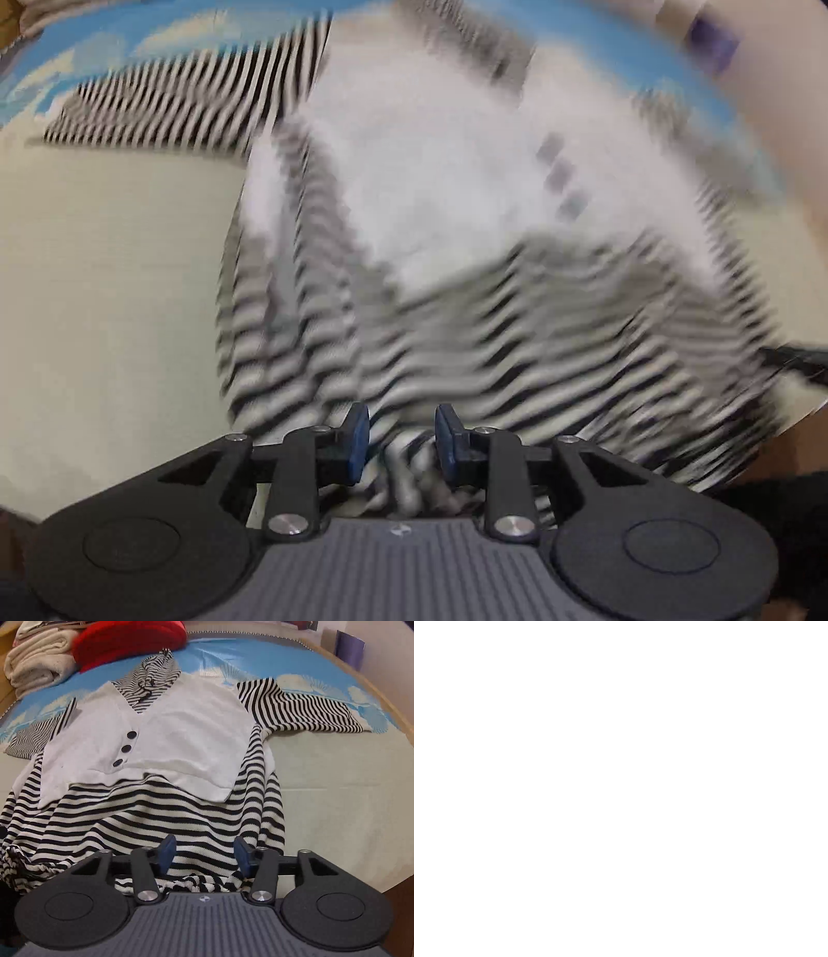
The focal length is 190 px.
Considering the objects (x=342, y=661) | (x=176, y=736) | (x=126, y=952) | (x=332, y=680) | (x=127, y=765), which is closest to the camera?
(x=126, y=952)

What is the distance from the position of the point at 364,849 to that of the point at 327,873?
0.246 m

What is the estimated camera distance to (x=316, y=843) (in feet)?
0.757

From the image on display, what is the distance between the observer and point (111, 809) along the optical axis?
0.836 feet

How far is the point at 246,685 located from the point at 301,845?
0.411m

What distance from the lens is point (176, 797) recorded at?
0.268 meters

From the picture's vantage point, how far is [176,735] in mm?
361

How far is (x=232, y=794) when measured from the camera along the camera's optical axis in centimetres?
27.6

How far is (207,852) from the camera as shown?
0.226 meters

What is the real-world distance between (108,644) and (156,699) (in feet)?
2.021

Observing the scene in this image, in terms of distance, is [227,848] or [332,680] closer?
[227,848]

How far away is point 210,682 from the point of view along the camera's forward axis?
1.567 ft

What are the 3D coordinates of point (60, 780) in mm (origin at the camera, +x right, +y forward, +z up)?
(-287, 305, 27)

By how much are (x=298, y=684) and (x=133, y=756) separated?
556 millimetres

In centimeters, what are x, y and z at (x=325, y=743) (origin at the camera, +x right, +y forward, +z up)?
(25.2, 34.5, 10.7)

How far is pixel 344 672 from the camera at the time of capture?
2.106 ft

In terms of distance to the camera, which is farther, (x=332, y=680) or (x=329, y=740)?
(x=332, y=680)

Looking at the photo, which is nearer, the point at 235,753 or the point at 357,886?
the point at 357,886

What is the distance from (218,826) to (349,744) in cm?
36.3

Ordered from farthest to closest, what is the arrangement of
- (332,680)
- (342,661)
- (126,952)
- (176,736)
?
(342,661), (332,680), (176,736), (126,952)

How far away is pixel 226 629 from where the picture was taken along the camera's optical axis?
3.261ft

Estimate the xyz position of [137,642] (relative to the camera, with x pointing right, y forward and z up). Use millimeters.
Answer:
(-328, 670, 726)

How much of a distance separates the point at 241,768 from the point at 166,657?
0.649 m
